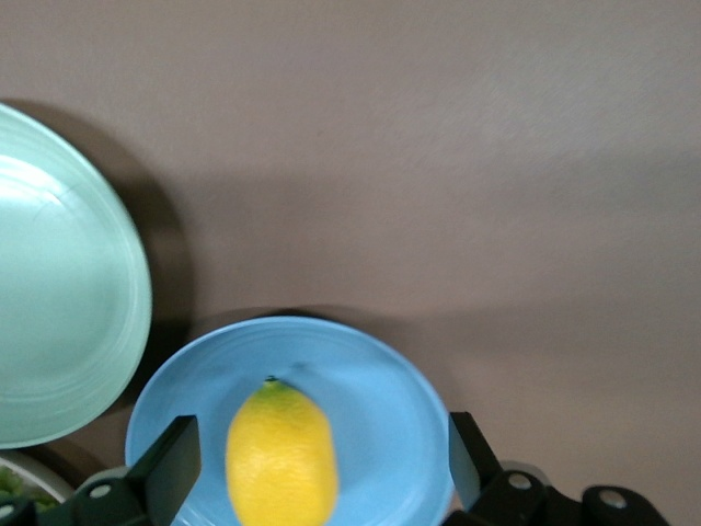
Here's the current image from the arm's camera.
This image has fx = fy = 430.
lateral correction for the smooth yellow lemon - Left.
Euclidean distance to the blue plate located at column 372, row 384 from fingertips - 10 cm.
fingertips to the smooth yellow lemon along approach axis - 5 cm.
